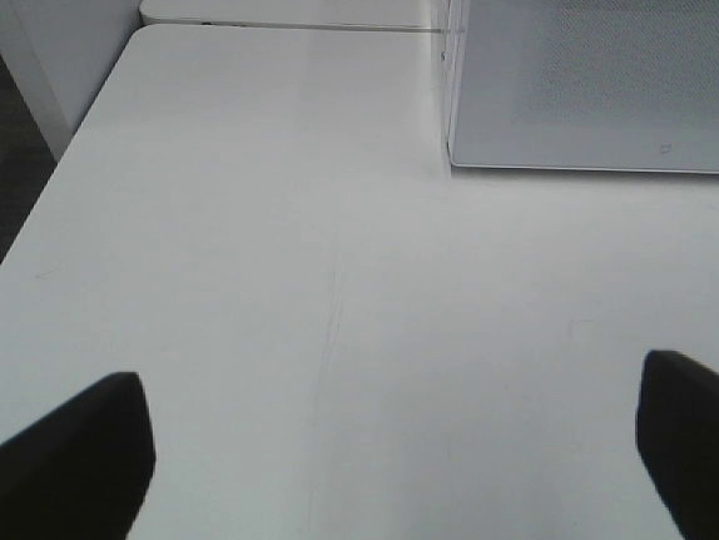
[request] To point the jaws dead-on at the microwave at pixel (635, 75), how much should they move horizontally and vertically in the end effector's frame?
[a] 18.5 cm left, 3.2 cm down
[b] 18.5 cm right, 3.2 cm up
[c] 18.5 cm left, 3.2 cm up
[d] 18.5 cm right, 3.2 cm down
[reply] [b] 18.5 cm right, 3.2 cm up
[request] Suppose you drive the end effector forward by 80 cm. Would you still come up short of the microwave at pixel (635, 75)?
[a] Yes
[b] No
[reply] [b] No
